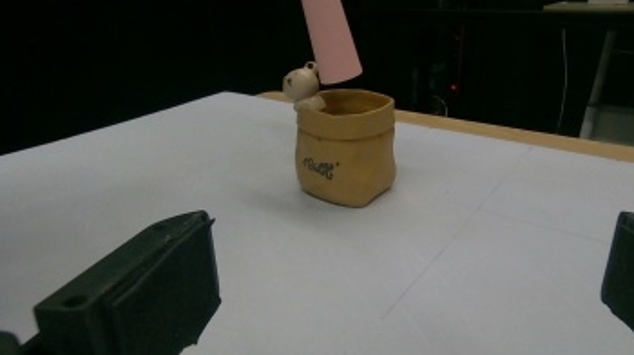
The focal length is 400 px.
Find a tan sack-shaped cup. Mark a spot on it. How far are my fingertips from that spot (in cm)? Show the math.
Where the fingertips would meet: pixel (407, 236), depth ≈ 11.2 cm
Tan sack-shaped cup: pixel (346, 151), depth ≈ 29.3 cm
Ahead = object depth - fingertip depth = 29.3 - 11.2 = 18.1 cm
Right of the fingertips ≈ -3.1 cm
Down from the fingertips ≈ -5.3 cm
Distance = sqrt(ahead^2 + right^2 + down^2) = sqrt(18.1^2 + (-3.1)^2 + (-5.3)^2) = 19.1 cm
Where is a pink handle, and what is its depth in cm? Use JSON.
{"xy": [330, 37], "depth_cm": 25.9}
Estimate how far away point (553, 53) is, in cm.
151.8
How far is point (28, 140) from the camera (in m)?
0.658
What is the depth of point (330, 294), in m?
0.234
